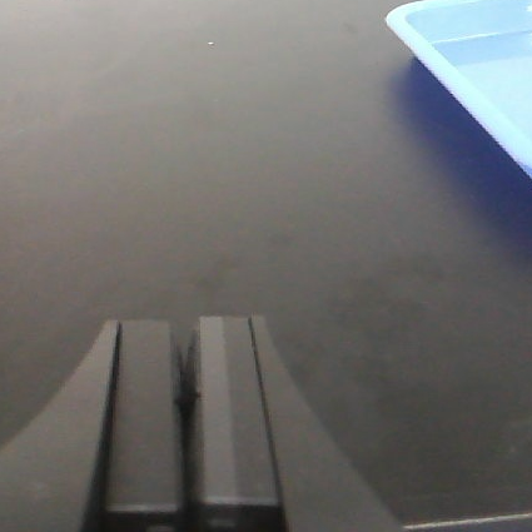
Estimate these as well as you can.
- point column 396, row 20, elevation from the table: 30 millimeters
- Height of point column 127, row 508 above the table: 142 millimeters
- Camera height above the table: 213 millimeters
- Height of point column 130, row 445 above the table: 140 millimeters
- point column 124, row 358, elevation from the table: 136 millimeters
